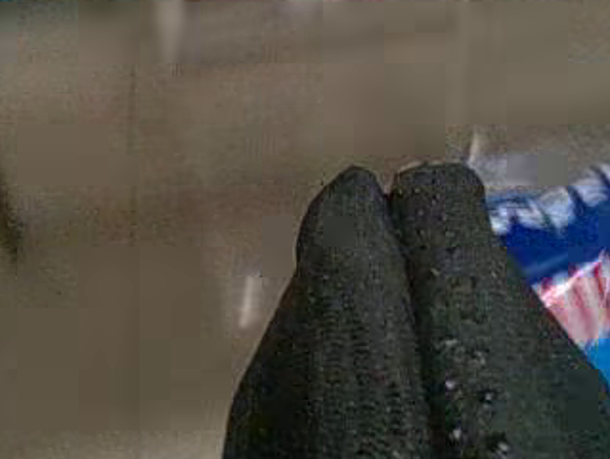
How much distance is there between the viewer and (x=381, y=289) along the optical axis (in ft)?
0.23

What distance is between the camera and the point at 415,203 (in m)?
0.09

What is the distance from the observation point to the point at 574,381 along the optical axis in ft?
0.21

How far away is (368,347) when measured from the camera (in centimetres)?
6.4

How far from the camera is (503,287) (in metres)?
0.07

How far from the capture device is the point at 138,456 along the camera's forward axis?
0.95 m

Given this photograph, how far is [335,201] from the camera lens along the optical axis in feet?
0.28

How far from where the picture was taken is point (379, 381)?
6.2 centimetres
